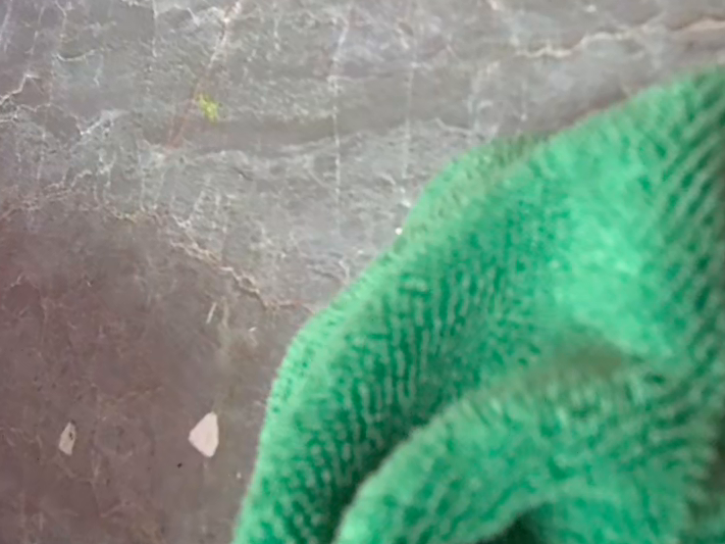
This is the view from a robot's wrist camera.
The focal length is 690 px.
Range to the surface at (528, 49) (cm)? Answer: I'd say 12.4 centimeters.
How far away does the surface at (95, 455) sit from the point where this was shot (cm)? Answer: Roughly 17.9 centimeters from the viewpoint.
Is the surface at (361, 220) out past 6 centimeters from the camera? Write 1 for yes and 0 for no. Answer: 1
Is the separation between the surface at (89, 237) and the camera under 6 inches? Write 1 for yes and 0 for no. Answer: 0
